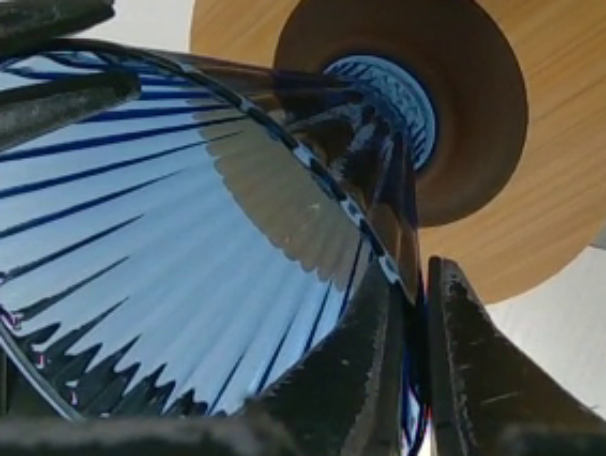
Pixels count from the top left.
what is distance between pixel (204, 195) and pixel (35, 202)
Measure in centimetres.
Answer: 3.7
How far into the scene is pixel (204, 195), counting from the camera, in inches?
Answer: 7.7
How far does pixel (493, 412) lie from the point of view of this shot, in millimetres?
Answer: 79
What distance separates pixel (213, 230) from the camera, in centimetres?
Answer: 19.6
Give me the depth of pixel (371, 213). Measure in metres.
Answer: 0.128
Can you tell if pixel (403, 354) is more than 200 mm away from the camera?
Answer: no
